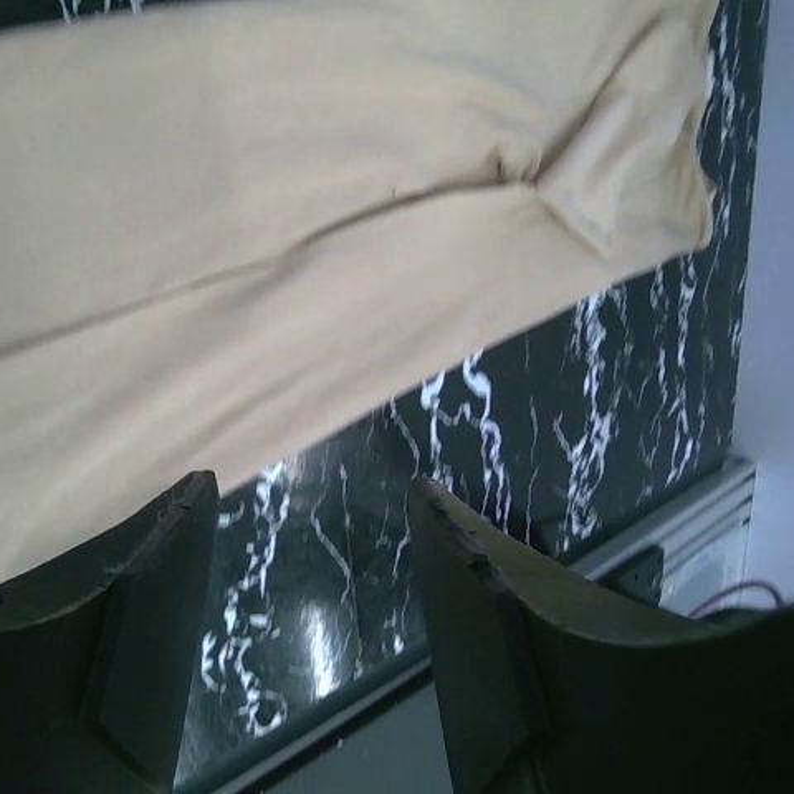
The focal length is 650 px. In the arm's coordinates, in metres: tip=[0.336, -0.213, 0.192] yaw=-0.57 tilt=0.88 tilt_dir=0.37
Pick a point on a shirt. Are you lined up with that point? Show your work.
Shirt: at (202, 215)
Going straight down, the gripper lands at: (85, 378)
Error right in the picture ≈ 0.057 m
Error up in the picture ≈ 0.074 m
Picture right, in the arm's axes = (cos(yaw), sin(yaw)) = (cos(-0.57), sin(-0.57)) = (0.842, -0.540)
Picture up, in the arm's axes = (-sin(yaw), cos(yaw)) = (0.540, 0.842)
Move = error right × picture right + error up × picture up = 0.057 × (0.842, -0.540) + 0.074 × (0.540, 0.842) = (0.088, 0.032) m
Goal = tip + move = (0.336, -0.213) + (0.088, 0.032) = (0.424, -0.181) m
Length of the move = √(0.088² + 0.032²) = 0.094 m
Lined up (within 0.02 m)? 0.094 ≥ 0.02, so no
